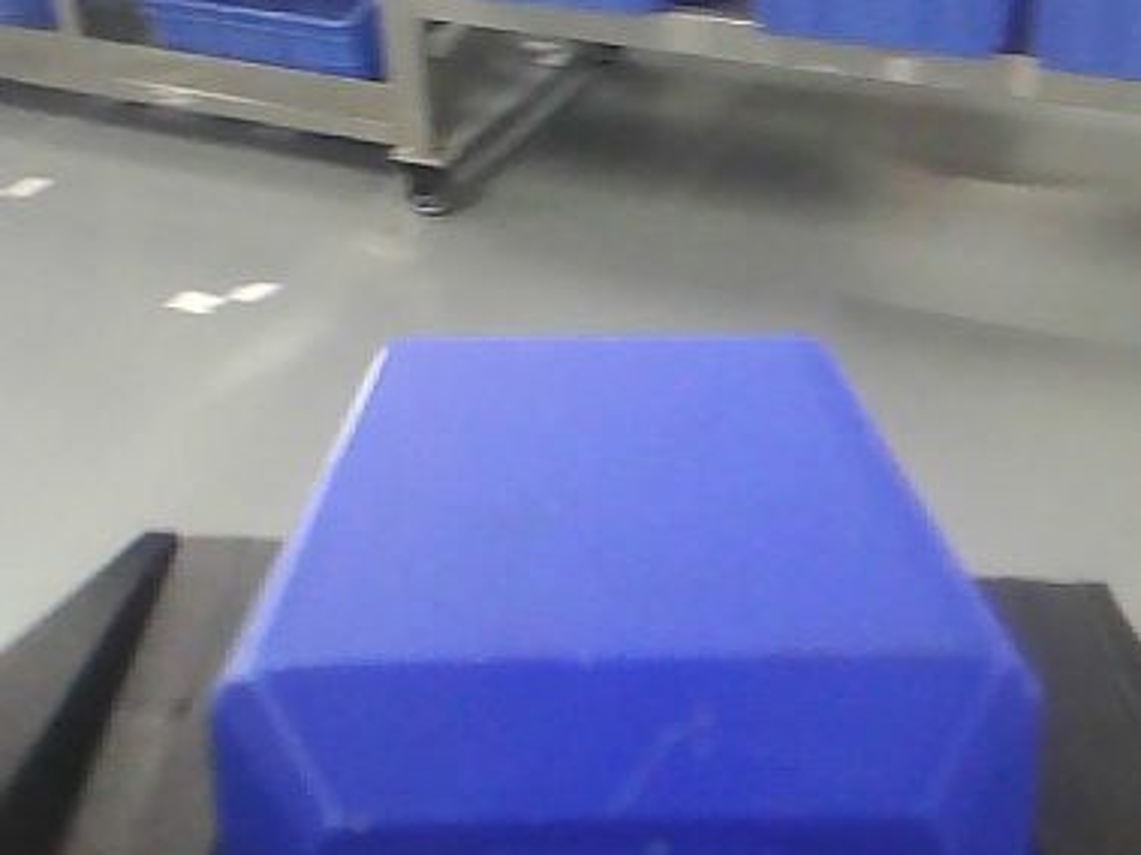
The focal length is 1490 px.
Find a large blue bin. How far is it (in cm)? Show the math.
Location: (630, 724)
Endpoints: (215, 736), (1037, 736)
Size in the image = 1037 - 215 = 822 px
Physical size ≈ 4.4 cm
Depth = focal length × physical size / size in the image = 1490 × 4.4 / 822 = 8.0 cm
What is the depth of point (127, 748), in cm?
9.3
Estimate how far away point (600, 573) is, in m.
0.089
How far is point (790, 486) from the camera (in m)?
0.099
